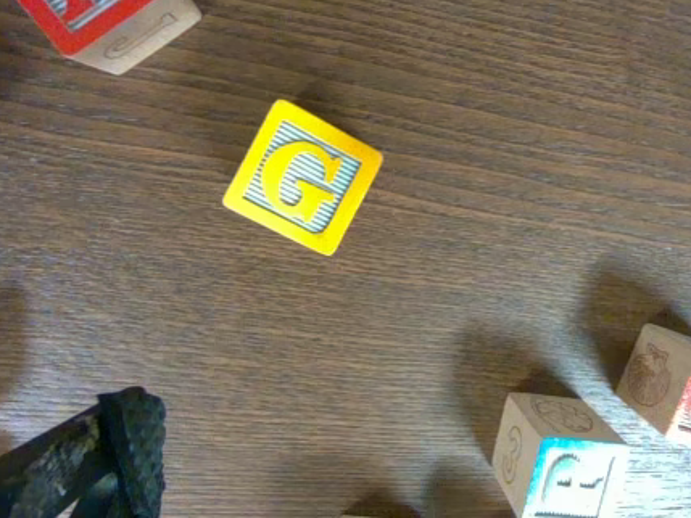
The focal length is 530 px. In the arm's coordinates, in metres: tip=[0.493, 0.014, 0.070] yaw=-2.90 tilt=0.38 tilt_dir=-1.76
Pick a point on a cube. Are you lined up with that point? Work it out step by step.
Cube: pixel (561, 452)
Spot straight below the gripper: (379, 304)
Gap right in the picture ≈ 0.053 m
Gap up in the picture ≈ -0.040 m
Picture right, in the arm's axes = (cos(yaw), sin(yaw)) = (cos(-2.90), sin(-2.90)) = (-0.971, -0.239)
Picture up, in the arm's axes = (-sin(yaw), cos(yaw)) = (0.239, -0.971)
Move = gap right × picture right + gap up × picture up = 0.053 × (-0.971, -0.239) + (-0.040) × (0.239, -0.971) = (-0.061, 0.026) m
Target = tip + move = (0.493, 0.014) + (-0.061, 0.026) = (0.432, 0.040) m
Length of the move = √((-0.061)² + 0.026²) = 0.066 m
Lined up (within 0.02 m)? 0.066 ≥ 0.02, so no
